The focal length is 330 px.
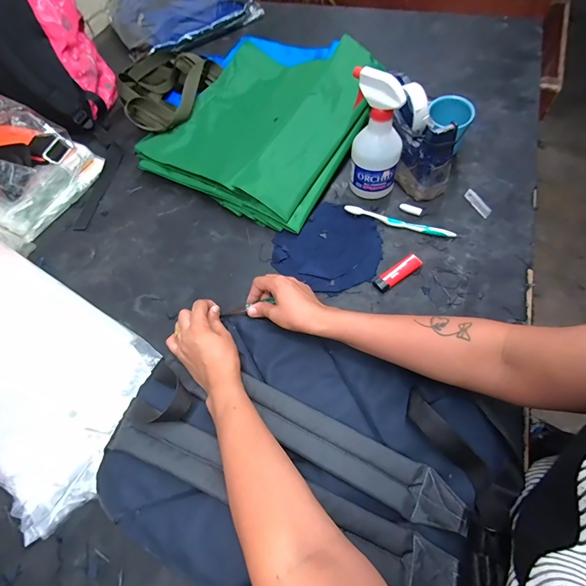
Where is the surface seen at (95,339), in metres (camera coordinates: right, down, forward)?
(-0.293, 0.069, 0.485)

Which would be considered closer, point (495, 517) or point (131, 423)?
point (495, 517)

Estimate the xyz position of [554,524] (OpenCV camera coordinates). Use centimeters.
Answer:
(19.7, 17.4, 24.6)

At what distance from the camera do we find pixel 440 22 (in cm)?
80.7

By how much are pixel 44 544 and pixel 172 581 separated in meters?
0.16

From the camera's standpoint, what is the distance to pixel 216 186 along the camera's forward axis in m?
0.57

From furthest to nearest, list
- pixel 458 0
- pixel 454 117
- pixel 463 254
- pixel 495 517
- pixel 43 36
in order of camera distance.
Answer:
1. pixel 458 0
2. pixel 43 36
3. pixel 454 117
4. pixel 463 254
5. pixel 495 517

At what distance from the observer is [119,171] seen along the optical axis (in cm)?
67.8

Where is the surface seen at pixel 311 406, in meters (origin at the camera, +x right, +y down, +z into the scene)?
(0.023, 0.141, 0.406)

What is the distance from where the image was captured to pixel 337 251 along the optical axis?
1.725 ft

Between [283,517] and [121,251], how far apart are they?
0.50 metres

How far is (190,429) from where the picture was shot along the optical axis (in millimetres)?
395

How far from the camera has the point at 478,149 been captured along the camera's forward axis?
611mm

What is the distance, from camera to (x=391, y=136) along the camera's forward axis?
1.661 feet

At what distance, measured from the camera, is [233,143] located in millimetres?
689

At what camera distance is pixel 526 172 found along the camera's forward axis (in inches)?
22.83

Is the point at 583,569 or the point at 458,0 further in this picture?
the point at 458,0

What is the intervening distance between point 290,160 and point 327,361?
0.34 meters

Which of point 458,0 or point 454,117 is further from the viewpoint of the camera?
point 458,0

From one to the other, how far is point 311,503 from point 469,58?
953 mm

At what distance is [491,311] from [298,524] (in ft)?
1.24

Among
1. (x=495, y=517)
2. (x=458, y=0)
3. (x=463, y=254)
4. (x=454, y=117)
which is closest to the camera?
(x=495, y=517)

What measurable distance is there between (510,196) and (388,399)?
0.41m
